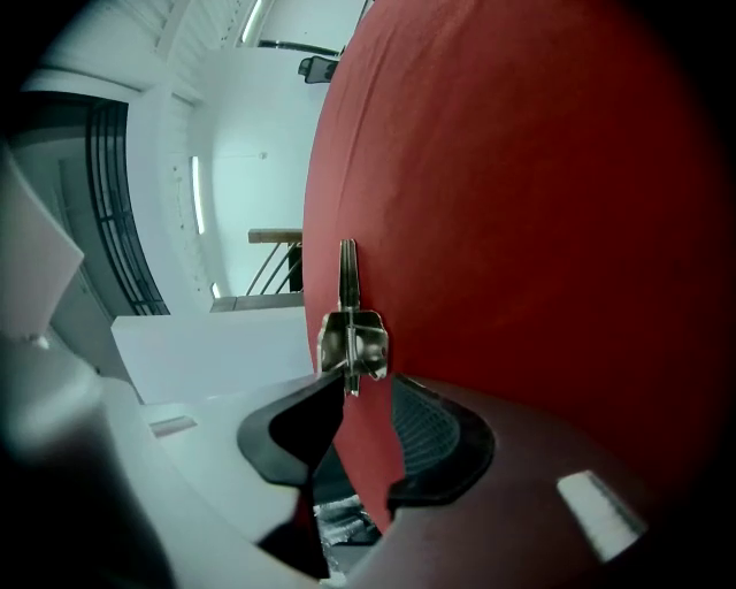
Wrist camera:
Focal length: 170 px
Report the depth difference of the spot at (278, 234) with respect to the spot at (299, 335). In m, please. Round it. -> 1.1 m
Next: depth of the spot at (275, 177) minus depth of the spot at (339, 345). In m, please. Round it. -> 2.5 m
Identify whichever of the spot at (242, 284) and the spot at (277, 186) lies farther from the camera. -> The spot at (242, 284)
Estimate depth: the spot at (285, 205). In m, please. Round it. -> 3.0 m
